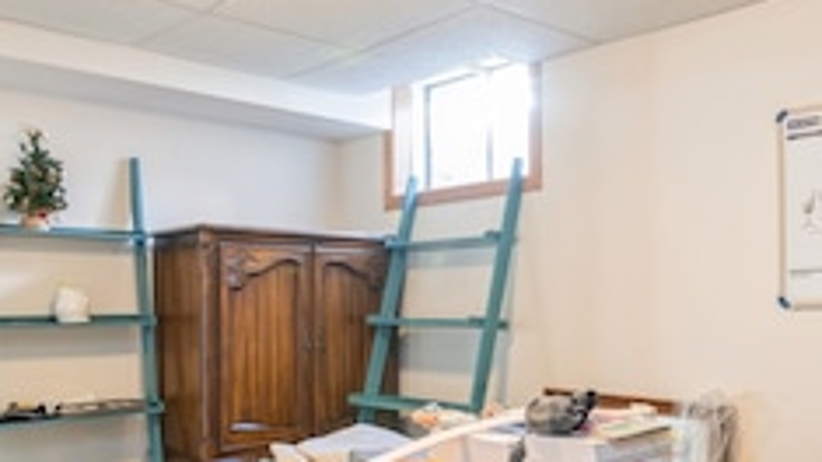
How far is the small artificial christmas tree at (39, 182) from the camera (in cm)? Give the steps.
Endpoints: (34, 128), (34, 226)
Physical size ~ 37.2 cm
Apparent size = 226 - 128 = 98 px
Focal length ~ 820 px
Distance from the camera = focal length * physical size / apparent size = 820 * 37.2 / 98 = 311.3 cm
